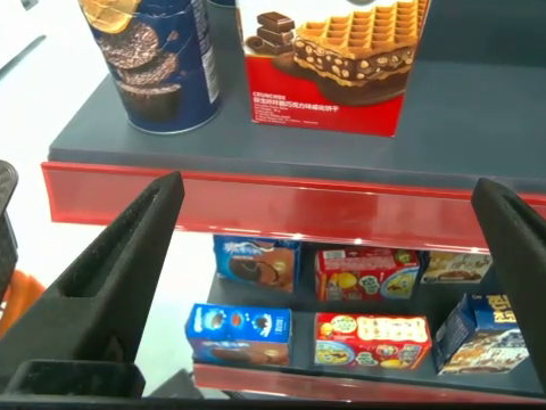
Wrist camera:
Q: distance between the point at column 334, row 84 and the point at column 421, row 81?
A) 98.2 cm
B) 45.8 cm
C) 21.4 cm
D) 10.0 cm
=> D) 10.0 cm
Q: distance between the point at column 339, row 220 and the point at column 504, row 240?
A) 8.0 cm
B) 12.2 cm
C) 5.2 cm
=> B) 12.2 cm
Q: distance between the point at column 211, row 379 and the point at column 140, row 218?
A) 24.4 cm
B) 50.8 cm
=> B) 50.8 cm
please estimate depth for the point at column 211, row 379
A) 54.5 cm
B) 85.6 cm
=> A) 54.5 cm
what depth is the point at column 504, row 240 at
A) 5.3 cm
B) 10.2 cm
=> B) 10.2 cm
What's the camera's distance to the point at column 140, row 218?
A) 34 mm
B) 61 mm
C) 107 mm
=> C) 107 mm
